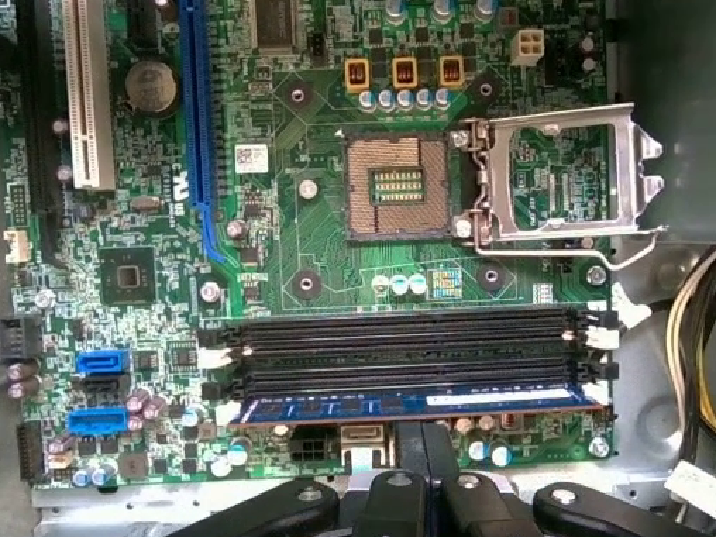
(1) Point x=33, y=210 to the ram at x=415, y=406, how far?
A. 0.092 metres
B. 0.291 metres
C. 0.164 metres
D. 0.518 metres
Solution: C. 0.164 metres
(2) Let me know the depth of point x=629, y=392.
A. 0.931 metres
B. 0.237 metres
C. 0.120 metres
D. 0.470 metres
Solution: B. 0.237 metres
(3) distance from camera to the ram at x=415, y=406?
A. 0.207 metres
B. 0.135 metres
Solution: A. 0.207 metres
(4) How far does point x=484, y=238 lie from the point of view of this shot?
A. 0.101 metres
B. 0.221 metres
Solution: B. 0.221 metres
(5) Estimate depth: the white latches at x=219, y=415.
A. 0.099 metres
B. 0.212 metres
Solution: B. 0.212 metres
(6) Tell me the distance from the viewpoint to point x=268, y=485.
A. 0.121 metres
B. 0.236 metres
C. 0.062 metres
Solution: B. 0.236 metres
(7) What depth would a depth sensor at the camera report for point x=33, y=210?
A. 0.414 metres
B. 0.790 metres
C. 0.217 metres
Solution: C. 0.217 metres
